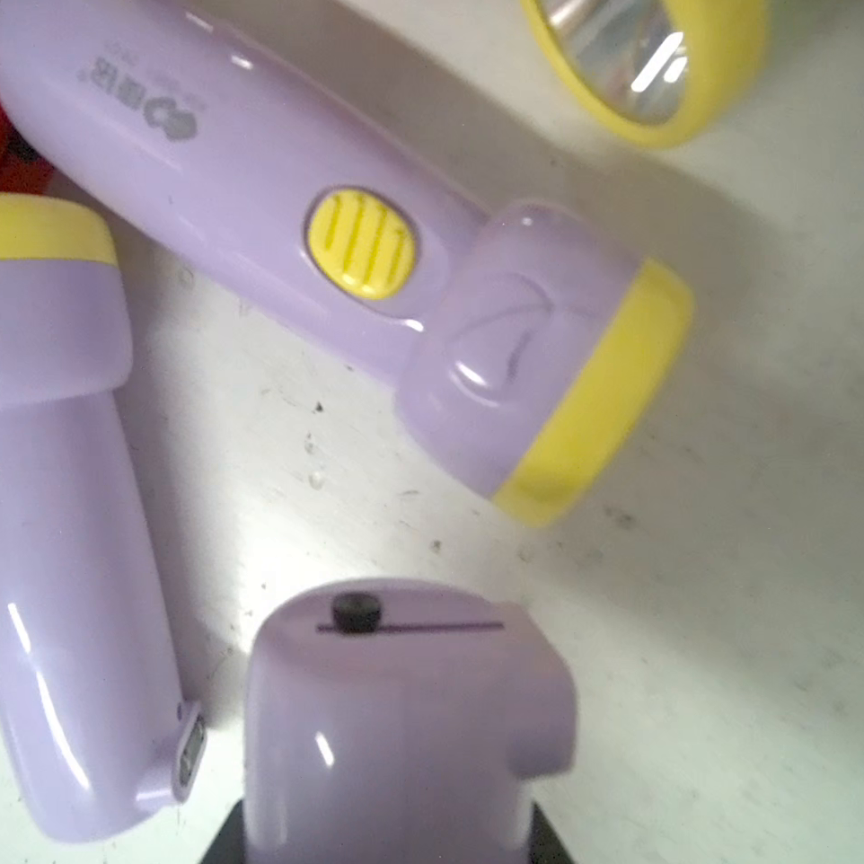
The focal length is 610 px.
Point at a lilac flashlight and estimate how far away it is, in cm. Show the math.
Pixel: (397, 727)
Edges: (244, 804), (533, 804)
Size in pixels = 533 - 244 = 289 px
Actual size: about 3.3 cm
Distance from the camera = focal length * actual size / size in pixels = 610 * 3.3 / 289 = 7.0 cm
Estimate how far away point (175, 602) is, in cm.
15.1
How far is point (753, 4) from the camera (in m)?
0.08
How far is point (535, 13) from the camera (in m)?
0.11
